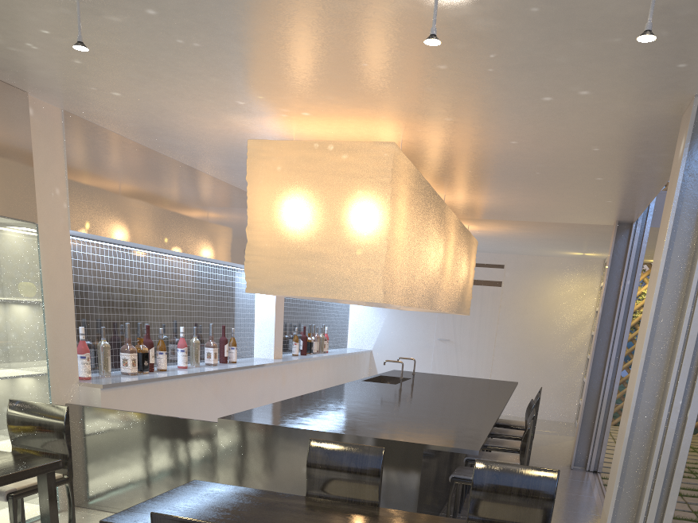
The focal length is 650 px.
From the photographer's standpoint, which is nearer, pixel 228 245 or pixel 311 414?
pixel 311 414

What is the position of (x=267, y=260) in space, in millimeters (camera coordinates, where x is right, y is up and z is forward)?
(-244, -2, 2144)

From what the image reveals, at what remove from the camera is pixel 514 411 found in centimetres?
534

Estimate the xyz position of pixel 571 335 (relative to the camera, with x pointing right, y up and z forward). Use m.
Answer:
(1.74, -0.53, 5.28)

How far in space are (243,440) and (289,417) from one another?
7.8 inches

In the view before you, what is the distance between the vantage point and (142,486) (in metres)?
2.10

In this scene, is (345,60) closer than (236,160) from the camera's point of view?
Yes

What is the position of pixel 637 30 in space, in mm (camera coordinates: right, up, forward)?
(511, 376, 1405)

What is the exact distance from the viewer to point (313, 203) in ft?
6.94

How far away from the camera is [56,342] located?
86.2 inches

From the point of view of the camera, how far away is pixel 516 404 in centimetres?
534

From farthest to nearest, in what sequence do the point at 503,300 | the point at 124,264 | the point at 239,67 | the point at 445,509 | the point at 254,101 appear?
1. the point at 503,300
2. the point at 124,264
3. the point at 445,509
4. the point at 254,101
5. the point at 239,67

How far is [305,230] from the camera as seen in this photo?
212 centimetres

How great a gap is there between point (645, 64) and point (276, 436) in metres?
1.26

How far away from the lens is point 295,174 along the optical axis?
2.14 meters

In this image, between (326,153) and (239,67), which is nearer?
(239,67)

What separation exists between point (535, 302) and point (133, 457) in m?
3.94

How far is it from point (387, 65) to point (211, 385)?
1740 mm

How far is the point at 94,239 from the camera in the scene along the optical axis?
262 centimetres

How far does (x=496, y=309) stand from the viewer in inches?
215

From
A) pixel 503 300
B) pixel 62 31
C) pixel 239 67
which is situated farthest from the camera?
pixel 503 300

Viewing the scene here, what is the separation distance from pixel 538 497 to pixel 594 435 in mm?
2168

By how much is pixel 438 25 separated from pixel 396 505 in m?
1.15
